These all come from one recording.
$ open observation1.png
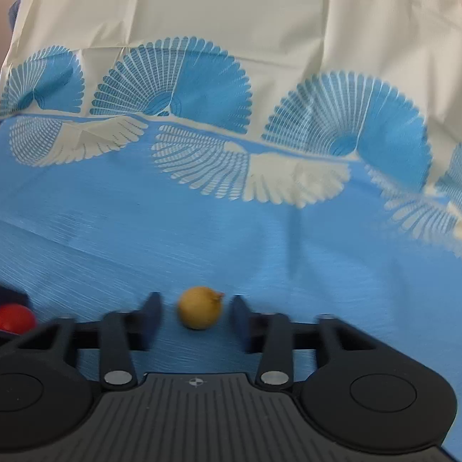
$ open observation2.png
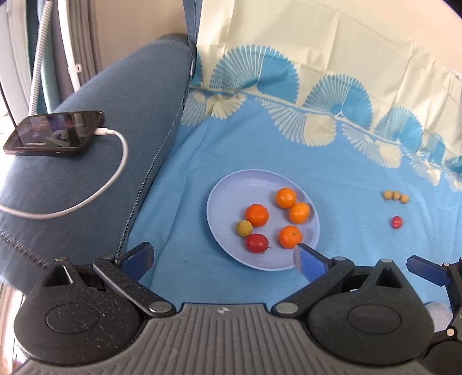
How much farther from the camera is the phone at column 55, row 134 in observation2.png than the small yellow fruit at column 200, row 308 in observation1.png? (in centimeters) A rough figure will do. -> 5 cm
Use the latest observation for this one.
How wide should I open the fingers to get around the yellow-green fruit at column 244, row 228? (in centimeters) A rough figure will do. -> 3 cm
